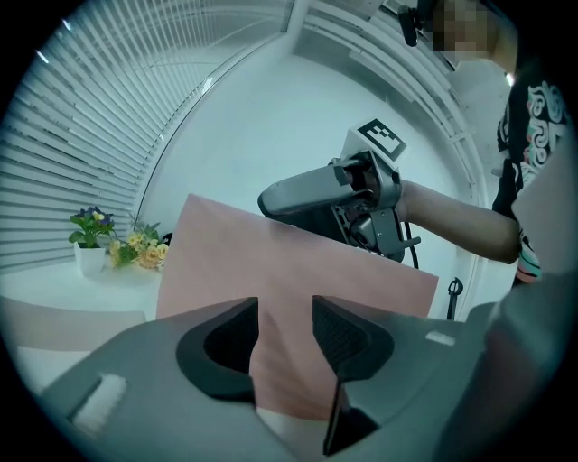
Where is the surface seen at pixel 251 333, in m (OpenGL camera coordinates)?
(-0.029, -0.077, -0.084)

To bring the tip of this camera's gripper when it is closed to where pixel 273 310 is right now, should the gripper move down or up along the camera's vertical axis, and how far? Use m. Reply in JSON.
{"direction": "down", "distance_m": 0.025}

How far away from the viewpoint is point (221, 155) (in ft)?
2.100

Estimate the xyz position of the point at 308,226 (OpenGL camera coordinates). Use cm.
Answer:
(2.4, 0.5, -18.6)

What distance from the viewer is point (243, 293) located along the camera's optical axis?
0.403 ft

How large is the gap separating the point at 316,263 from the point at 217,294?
10.9 centimetres

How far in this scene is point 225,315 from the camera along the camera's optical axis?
0.064 m

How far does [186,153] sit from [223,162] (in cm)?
21.8

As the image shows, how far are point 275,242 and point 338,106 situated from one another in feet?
4.077

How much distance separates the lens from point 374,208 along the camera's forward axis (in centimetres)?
12.3

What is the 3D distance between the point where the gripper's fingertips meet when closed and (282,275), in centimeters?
2.2

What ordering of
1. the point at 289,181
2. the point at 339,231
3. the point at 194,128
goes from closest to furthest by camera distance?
the point at 289,181 → the point at 339,231 → the point at 194,128

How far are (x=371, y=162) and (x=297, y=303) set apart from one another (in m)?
0.153

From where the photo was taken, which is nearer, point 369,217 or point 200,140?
point 369,217

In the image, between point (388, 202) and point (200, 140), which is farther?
point (200, 140)

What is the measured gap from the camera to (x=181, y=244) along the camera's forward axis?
0.461 feet

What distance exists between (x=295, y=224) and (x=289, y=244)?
0.213ft

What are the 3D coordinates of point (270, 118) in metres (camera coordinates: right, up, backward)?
(-0.124, 0.679, -0.692)

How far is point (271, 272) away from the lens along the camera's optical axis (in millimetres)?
123

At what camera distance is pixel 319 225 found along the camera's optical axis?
186mm

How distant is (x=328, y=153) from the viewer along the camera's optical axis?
776 mm

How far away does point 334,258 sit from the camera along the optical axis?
0.121 meters

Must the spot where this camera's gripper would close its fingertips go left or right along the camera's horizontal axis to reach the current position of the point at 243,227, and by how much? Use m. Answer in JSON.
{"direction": "left", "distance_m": 0.055}

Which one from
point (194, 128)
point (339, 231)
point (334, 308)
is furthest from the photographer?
point (194, 128)

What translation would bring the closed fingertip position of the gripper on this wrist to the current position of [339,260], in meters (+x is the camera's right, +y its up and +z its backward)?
(0.037, 0.025, -0.011)

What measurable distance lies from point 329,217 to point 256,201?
578mm

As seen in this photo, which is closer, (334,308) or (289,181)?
(334,308)
